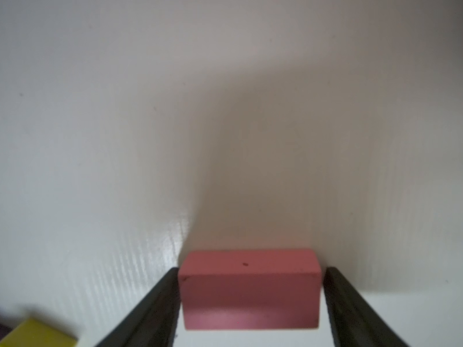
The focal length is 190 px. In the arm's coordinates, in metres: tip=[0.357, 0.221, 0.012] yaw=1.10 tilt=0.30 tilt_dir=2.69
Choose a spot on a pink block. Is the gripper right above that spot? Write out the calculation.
Pink block: at (249, 289)
Where the gripper would land: (249, 283)
Gap right in the image ~ -0.001 m
Gap up in the image ~ 0.008 m (measured parallel to the ground, though from here the point appears below the landing spot)
Image right, in the arm's axes = (cos(yaw), sin(yaw)) = (cos(1.10), sin(1.10)) = (0.454, 0.891)
Image up, in the arm's axes = (-sin(yaw), cos(yaw)) = (-0.891, 0.454)
Move = gap right * image right + gap up * image up = -0.001 * (0.454, 0.891) + 0.008 * (-0.891, 0.454) = (-0.008, 0.003) m
Goal = tip + move = (0.357, 0.221) + (-0.008, 0.003) = (0.349, 0.224) m
Length of the move = sqrt((-0.008)**2 + 0.003**2) = 0.009 m
Lined up (within 0.02 m)? 0.009 < 0.02, so yes
